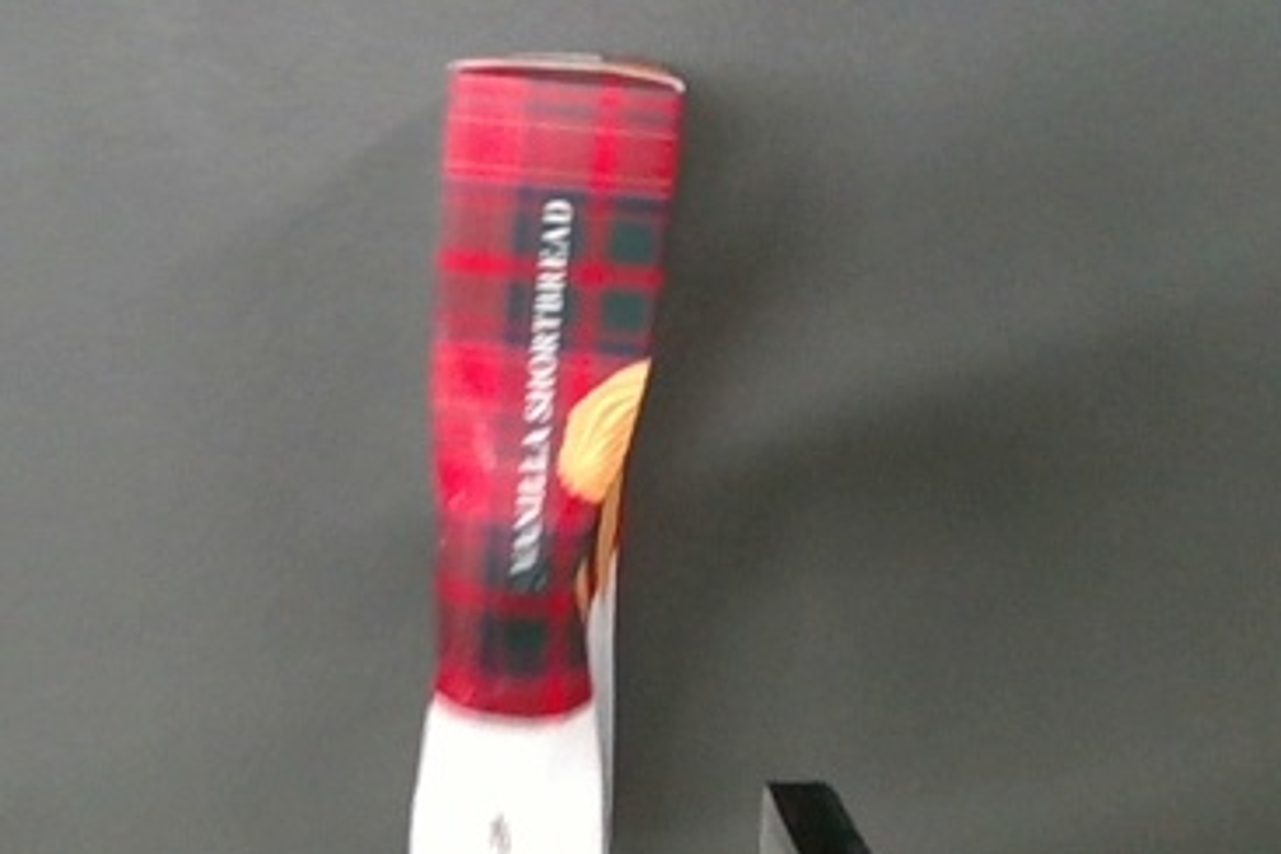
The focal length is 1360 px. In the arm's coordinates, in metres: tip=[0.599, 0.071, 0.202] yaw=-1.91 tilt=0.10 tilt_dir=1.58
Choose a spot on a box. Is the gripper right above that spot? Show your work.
Box: at (537, 519)
Spot straight below the gripper: (434, 545)
Error right in the image ≈ 0.020 m
Error up in the image ≈ 0.007 m
Image right, in the arm's axes = (cos(yaw), sin(yaw)) = (cos(-1.91), sin(-1.91)) = (-0.333, -0.943)
Image up, in the arm's axes = (-sin(yaw), cos(yaw)) = (0.943, -0.333)
Move = error right × image right + error up × image up = 0.020 × (-0.333, -0.943) + 0.007 × (0.943, -0.333) = (0.000, -0.021) m
Goal = tip + move = (0.599, 0.071) + (0.000, -0.021) = (0.599, 0.050) m
Length of the move = √(0.000² + (-0.021)²) = 0.021 m
Lined up (within 0.02 m)? 0.021 ≥ 0.02, so no
